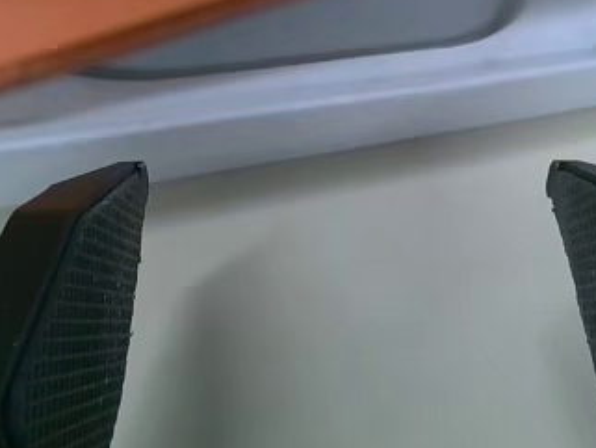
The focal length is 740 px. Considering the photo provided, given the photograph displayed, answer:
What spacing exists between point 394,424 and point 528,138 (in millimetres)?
78

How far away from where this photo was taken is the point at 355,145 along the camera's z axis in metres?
0.154

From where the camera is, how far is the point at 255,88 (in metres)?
0.151

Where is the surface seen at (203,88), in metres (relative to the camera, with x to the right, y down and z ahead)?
(-0.019, -0.028, 0.147)

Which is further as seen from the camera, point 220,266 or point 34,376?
point 220,266

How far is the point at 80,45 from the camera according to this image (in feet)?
0.380

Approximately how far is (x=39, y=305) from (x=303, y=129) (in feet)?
0.282

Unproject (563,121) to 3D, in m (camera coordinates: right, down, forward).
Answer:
(0.065, -0.025, 0.178)

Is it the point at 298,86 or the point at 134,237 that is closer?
the point at 134,237

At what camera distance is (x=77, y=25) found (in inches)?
4.53

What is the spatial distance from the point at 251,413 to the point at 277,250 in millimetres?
30

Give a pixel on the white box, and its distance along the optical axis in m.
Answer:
[257,108], 0.136 m

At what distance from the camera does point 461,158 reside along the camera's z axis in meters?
0.161

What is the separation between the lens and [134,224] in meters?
0.096

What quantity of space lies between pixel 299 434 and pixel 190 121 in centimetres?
5.6

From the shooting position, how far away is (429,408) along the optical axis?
0.131m

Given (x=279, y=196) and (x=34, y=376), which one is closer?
(x=34, y=376)

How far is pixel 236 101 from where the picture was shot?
0.486 feet
